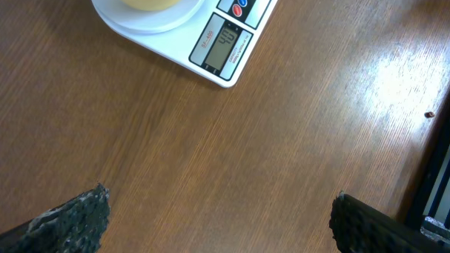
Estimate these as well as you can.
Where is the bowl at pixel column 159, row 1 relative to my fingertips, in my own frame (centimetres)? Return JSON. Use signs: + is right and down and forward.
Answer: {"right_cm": -6, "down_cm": -7, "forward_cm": 20}
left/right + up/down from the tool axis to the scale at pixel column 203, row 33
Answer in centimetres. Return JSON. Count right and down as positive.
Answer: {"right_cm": -2, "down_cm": -4}
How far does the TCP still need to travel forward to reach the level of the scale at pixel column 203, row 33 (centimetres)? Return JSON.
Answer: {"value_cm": 23}
